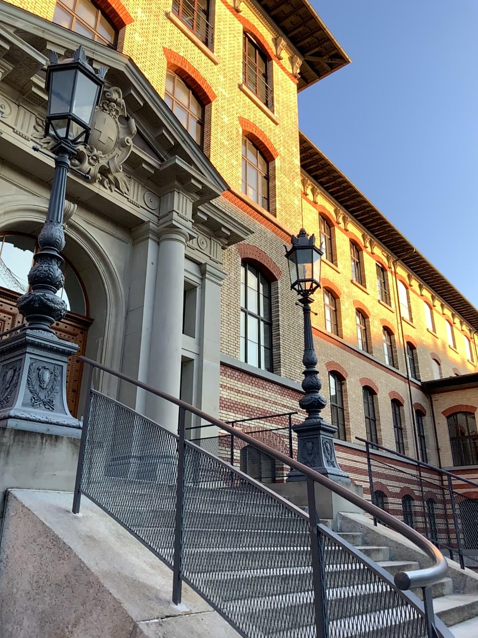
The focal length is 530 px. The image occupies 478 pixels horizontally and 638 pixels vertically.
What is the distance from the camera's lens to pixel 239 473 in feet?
8.17

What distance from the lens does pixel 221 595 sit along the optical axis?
241 centimetres

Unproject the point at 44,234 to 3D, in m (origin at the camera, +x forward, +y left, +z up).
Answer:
(4.59, 1.68, 0.68)

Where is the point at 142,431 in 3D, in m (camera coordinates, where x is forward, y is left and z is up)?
(3.17, 0.58, -0.71)

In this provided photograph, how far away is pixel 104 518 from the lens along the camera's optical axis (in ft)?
10.8

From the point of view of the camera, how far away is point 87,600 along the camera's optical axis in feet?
8.66

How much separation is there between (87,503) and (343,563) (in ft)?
6.90

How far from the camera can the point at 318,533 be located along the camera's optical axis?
2043 mm

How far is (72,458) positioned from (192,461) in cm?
142

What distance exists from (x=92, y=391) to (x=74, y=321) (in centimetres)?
101

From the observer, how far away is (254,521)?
7.76 feet

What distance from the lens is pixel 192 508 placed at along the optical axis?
2.72m

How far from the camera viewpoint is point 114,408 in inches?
137

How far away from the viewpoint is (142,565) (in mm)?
2848

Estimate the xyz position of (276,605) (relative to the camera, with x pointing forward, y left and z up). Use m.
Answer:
(2.13, -0.15, -1.18)
